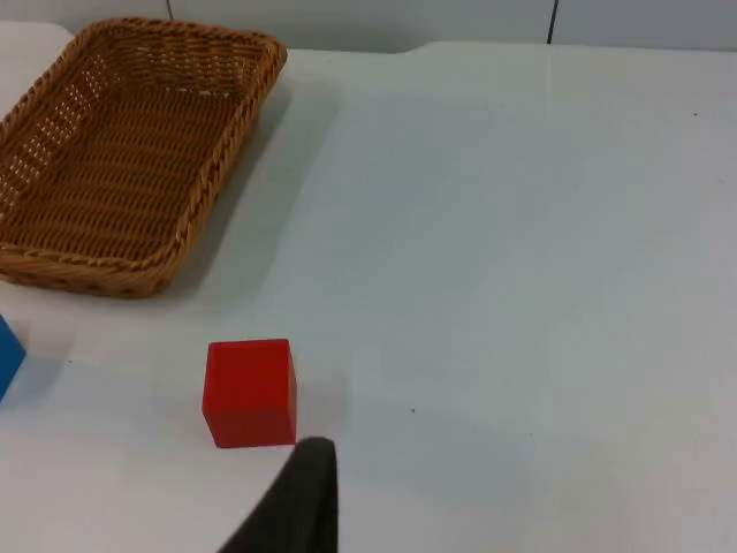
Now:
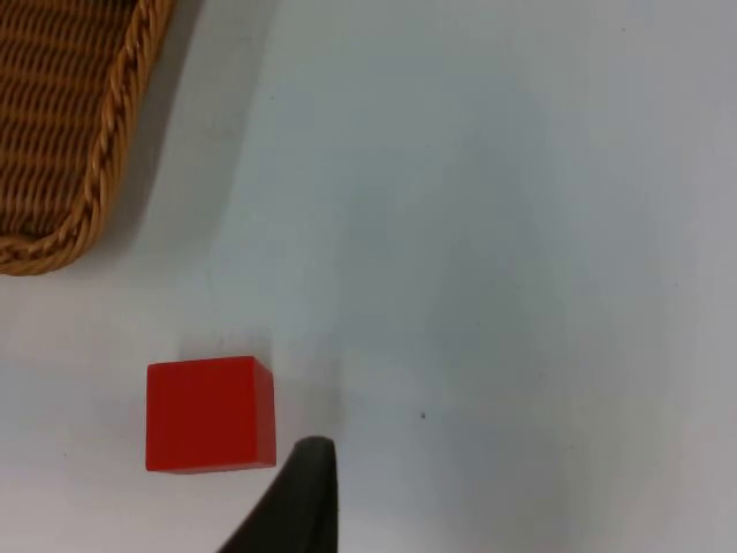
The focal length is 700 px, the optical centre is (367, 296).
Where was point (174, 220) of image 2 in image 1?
[228, 280]
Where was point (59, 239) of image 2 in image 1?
[154, 260]
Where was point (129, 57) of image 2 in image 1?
[214, 163]
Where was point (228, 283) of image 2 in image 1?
[266, 320]
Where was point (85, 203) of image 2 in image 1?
[175, 241]
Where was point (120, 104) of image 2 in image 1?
[206, 187]
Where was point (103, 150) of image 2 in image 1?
[191, 211]
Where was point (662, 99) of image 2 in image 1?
[587, 217]
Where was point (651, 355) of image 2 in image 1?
[590, 373]
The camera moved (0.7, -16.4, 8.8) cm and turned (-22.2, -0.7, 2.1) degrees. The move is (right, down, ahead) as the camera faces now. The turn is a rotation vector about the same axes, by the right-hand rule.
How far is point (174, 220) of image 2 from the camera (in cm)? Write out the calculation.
Same point in image 1: (228, 280)
Lens distortion: small
Without the rotation = (228, 280) rotated by (22.2, 0.7, -2.1) degrees = (219, -2)
Shift in y = -2 − 220 = -222 px
Pixels from centre = -2 − 296 = -298 px
Depth = (focal length × move down − pixels from centre × move ahead) ÷ shift = (700 × (-16.4) − (-298) × 8.8) ÷ (-222) = (-11480 − (-2622.4)) ÷ (-222) = -8857.6 ÷ (-222) = 39.9 cm
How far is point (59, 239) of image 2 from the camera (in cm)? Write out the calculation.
Same point in image 1: (154, 260)
Lens distortion: small
Without the rotation = (154, 260) rotated by (22.2, 0.7, -2.1) degrees = (136, -23)
Shift in y = -23 − 239 = -262 px
Pixels from centre = -23 − 296 = -319 px
Depth = (focal length × move down − pixels from centre × move ahead) ÷ shift = (700 × (-16.4) − (-319) × 8.8) ÷ (-262) = (-11480 − (-2807.2)) ÷ (-262) = -8672.8 ÷ (-262) = 33.1 cm
